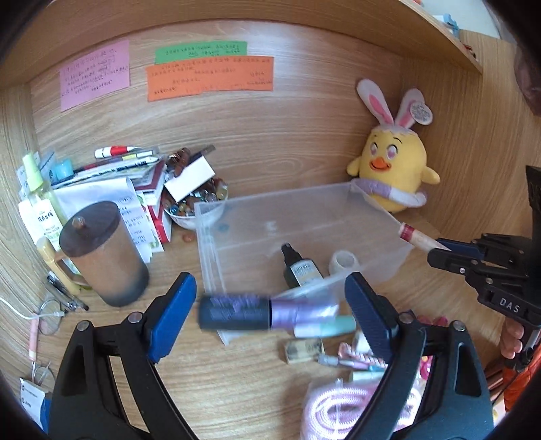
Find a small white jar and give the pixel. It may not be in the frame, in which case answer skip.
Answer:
(344,261)
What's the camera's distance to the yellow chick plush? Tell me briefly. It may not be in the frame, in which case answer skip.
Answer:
32.2 cm from the camera.
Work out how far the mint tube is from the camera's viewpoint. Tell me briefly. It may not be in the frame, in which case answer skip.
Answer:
The mint tube sits about 19.6 cm away.
